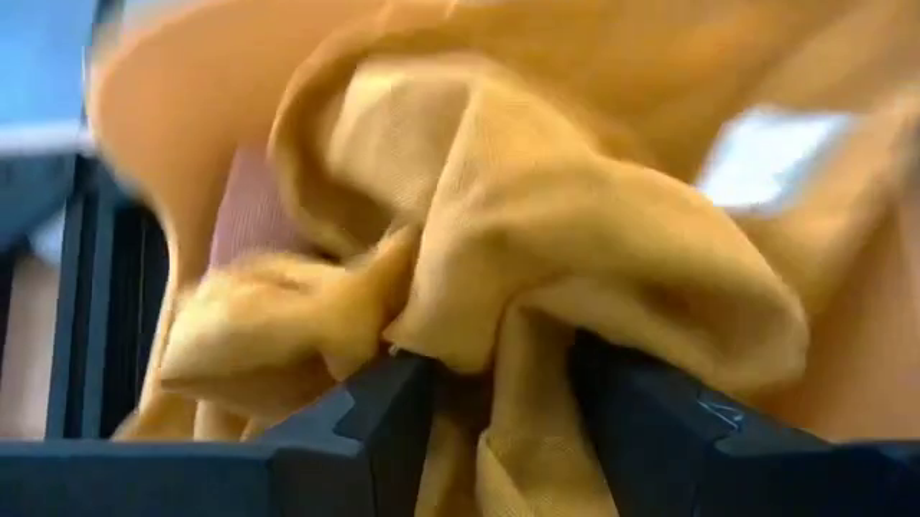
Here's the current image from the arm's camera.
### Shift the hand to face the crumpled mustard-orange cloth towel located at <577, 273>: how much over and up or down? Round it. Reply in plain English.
Relative to where the gripper currently aims, the crumpled mustard-orange cloth towel located at <577, 273> lies 0 in to the right and 1 in up.

